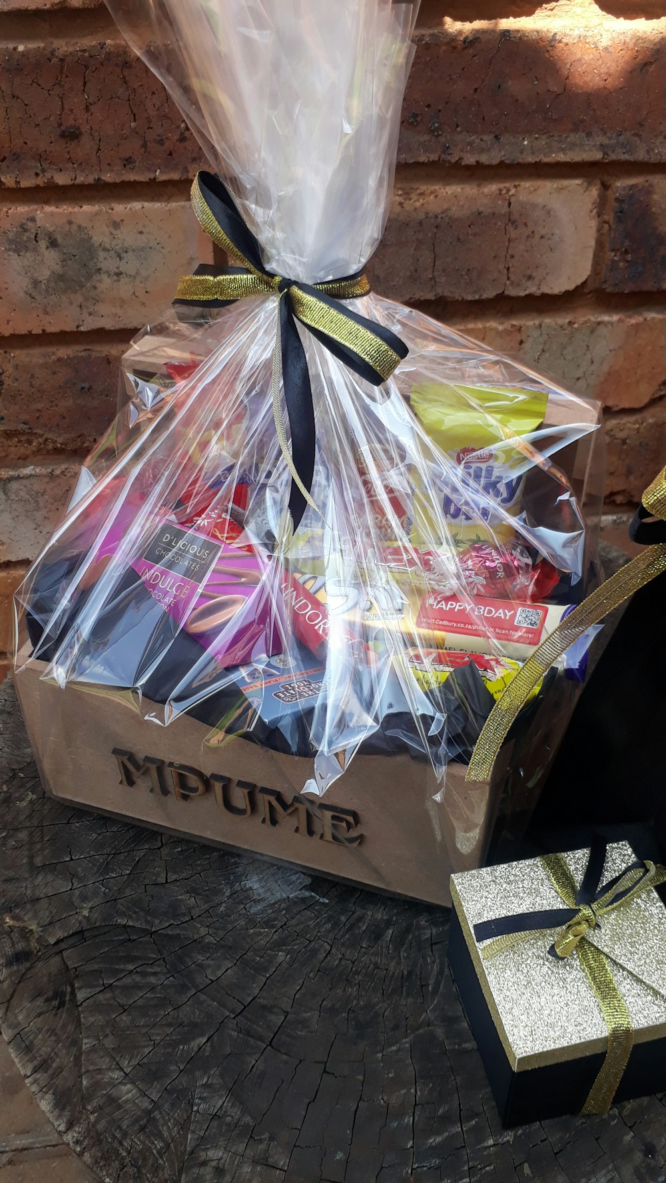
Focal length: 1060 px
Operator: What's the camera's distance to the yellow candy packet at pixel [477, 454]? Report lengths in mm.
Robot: 584 mm.
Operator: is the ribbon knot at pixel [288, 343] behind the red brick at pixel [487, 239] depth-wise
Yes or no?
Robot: No.
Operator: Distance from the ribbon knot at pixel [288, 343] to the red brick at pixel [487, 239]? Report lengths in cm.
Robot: 29.1 cm.
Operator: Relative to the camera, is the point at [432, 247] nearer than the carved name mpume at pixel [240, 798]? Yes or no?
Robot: No.
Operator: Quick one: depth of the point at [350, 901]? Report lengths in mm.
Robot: 527 mm.
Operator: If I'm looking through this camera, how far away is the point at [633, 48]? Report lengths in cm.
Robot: 69.3 cm.
